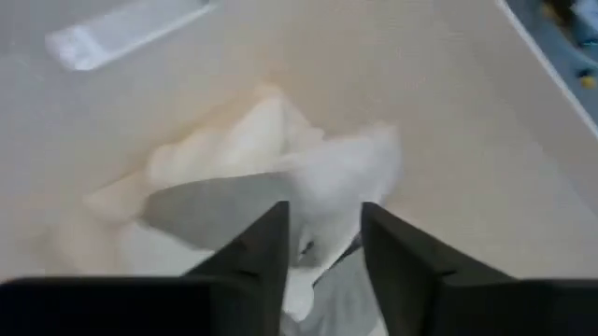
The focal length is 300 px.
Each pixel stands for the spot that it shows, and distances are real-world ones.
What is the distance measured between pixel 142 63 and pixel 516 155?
0.241 meters

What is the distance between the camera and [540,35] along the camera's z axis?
2.112 metres

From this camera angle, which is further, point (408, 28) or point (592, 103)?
point (592, 103)

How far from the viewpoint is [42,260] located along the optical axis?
234 mm

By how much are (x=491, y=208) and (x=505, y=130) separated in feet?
0.234

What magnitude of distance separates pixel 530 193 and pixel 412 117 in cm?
9.7

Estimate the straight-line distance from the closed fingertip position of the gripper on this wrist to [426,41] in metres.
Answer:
0.151

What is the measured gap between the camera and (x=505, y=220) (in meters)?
0.234

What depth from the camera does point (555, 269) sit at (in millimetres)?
230

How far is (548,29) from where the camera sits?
2164mm

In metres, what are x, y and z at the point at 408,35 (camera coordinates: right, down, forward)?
(0.074, -0.089, 0.200)

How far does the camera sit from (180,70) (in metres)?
0.199

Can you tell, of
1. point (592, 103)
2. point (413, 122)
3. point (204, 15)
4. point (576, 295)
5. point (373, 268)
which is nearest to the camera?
point (576, 295)

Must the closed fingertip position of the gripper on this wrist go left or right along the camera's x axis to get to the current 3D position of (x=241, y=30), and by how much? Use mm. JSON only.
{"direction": "left", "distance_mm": 50}

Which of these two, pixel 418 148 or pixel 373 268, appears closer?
pixel 373 268

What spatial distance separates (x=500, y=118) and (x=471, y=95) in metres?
0.023

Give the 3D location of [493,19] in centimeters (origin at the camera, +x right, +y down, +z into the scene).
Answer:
(11.0, -8.3, 16.7)

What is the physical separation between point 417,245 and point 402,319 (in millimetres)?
20

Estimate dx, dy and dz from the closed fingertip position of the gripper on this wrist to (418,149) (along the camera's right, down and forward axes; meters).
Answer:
(0.089, -0.034, 0.139)

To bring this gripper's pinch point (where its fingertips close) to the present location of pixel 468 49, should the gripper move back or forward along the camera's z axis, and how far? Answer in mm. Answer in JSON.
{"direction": "forward", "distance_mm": 73}

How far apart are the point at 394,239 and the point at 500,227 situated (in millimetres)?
216

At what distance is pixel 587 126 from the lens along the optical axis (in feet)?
0.553

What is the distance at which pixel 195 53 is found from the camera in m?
0.197

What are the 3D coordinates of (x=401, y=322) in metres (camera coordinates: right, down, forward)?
(0.026, 0.038, 0.075)

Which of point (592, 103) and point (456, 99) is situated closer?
point (456, 99)

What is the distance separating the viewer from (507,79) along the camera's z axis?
0.590 ft

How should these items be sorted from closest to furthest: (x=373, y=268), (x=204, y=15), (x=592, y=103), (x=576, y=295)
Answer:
(x=576, y=295) → (x=373, y=268) → (x=204, y=15) → (x=592, y=103)
